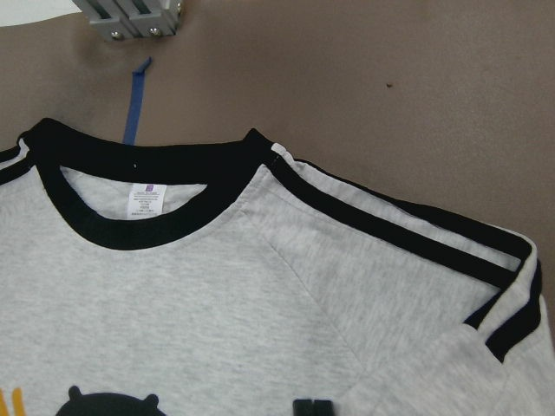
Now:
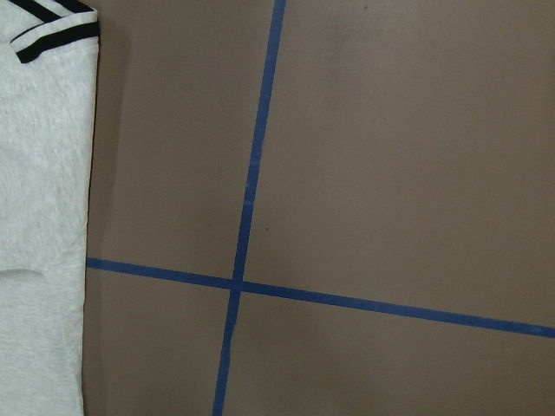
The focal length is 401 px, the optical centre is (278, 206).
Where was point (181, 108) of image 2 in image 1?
out of view
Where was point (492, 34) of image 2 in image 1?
out of view
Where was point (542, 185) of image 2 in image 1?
out of view
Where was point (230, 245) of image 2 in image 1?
out of view
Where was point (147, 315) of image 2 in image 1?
out of view
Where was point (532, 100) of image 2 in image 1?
out of view
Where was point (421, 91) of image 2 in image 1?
out of view
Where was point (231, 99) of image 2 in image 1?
out of view
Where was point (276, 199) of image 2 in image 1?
out of view
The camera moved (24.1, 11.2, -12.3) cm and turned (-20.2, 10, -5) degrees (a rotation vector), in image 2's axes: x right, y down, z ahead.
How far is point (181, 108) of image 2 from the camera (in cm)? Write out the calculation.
Same point in image 1: out of view, so can't triangulate
Depth by eye ~ 36.2 cm
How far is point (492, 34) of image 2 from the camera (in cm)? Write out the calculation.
Same point in image 1: out of view, so can't triangulate
Depth by eye ~ 35.0 cm
